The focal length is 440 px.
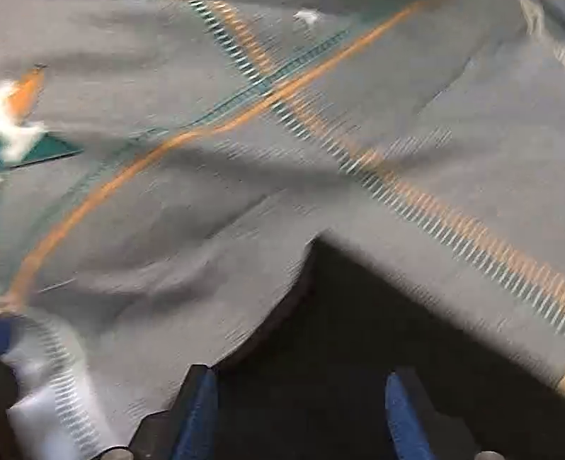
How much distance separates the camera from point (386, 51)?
23.9cm

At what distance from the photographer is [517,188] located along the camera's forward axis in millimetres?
204

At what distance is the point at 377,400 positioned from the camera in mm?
159

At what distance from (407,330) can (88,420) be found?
6.44 inches

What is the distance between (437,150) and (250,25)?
124mm

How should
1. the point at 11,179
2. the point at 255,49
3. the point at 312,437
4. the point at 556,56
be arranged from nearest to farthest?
the point at 312,437 → the point at 11,179 → the point at 255,49 → the point at 556,56

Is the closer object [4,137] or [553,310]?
[553,310]

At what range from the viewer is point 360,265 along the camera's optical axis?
20.2cm

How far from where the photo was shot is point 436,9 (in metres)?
0.239

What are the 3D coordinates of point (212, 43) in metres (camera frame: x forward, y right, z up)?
(0.214, -0.038, 0.099)

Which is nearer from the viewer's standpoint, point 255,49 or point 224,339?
point 224,339

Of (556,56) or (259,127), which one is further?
(556,56)

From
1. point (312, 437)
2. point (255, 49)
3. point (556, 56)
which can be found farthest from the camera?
point (556, 56)

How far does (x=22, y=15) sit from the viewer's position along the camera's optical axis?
8.40 inches

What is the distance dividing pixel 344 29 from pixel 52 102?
0.164 m

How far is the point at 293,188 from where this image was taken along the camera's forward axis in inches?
8.75

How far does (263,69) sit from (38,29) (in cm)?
13.6

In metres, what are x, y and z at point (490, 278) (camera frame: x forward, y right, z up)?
(0.180, 0.093, -0.021)

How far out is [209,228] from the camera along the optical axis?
0.700ft

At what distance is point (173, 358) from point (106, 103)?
13.0 centimetres

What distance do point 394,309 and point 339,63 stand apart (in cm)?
13.8

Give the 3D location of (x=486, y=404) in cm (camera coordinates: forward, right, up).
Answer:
(14.3, 7.7, -6.5)

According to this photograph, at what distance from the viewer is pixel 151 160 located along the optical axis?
20.2cm
